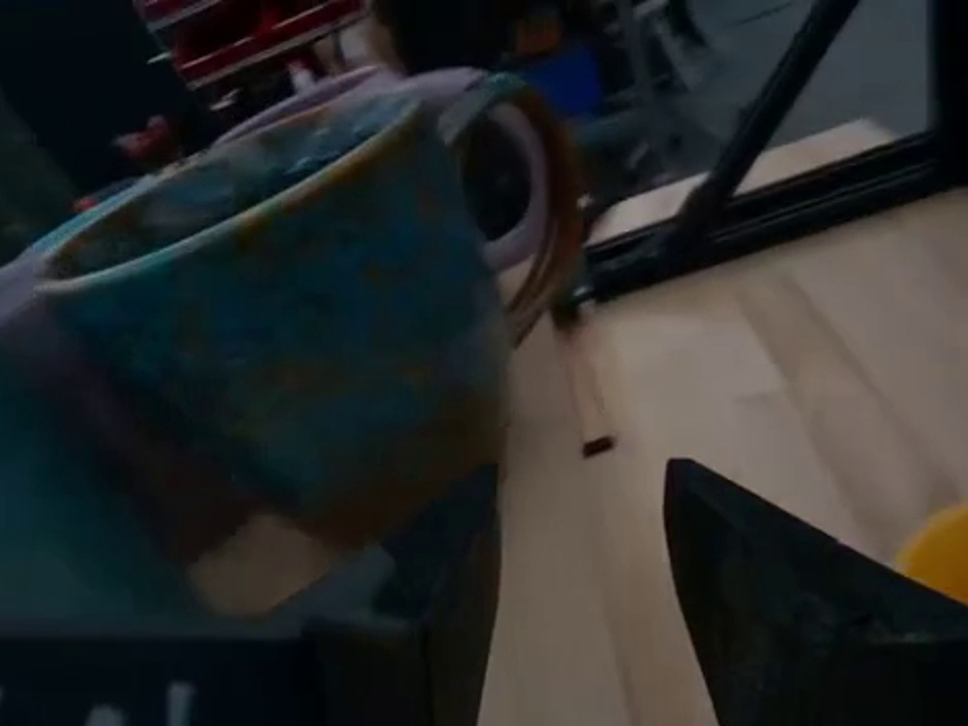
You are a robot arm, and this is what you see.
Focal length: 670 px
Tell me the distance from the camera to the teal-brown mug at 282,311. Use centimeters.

About 15.5 centimetres

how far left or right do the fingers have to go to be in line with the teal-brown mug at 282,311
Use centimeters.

6.9 centimetres left

